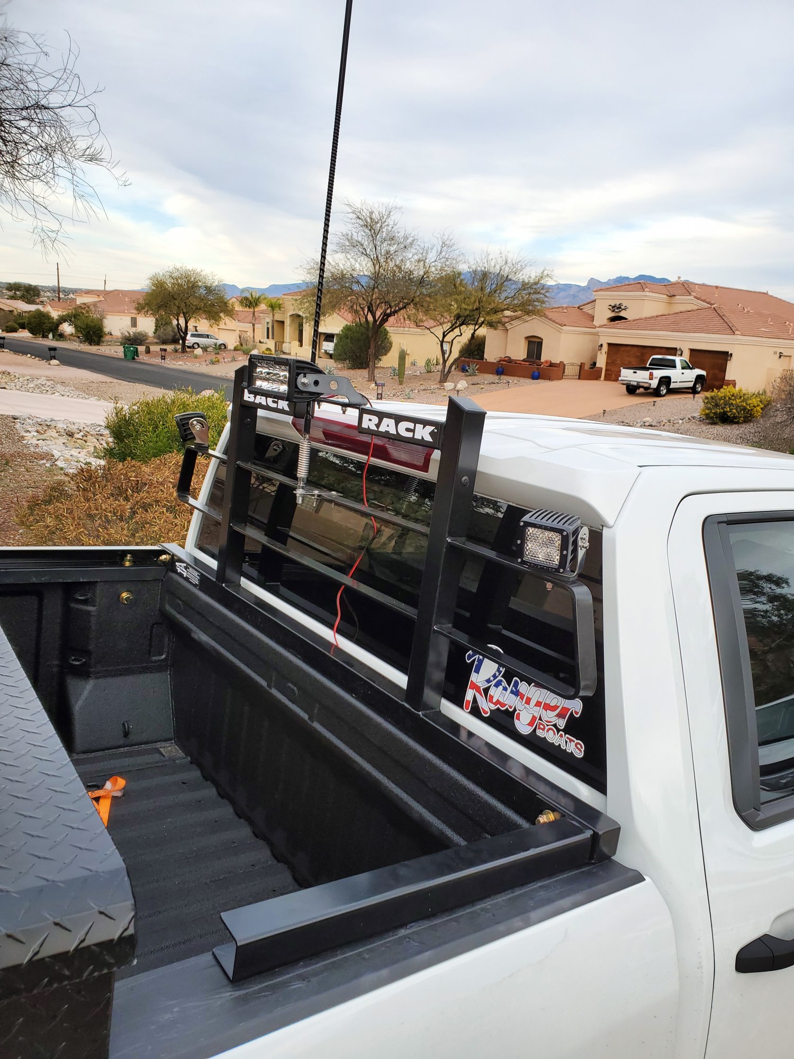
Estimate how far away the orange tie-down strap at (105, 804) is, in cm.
289.6
